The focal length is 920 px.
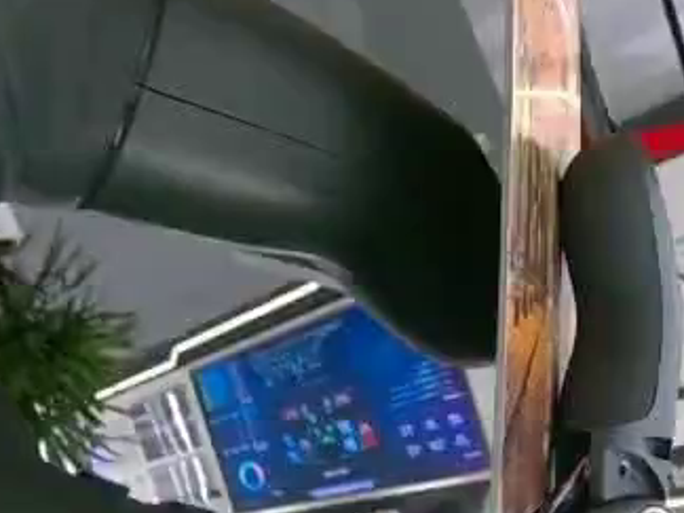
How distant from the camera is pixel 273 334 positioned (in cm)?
819.8

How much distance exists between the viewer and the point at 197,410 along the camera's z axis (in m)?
8.637

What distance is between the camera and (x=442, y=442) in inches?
279.55

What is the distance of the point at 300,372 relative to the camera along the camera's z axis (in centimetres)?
803.8

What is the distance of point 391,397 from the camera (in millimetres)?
7408

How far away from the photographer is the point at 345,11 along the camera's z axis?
1233mm
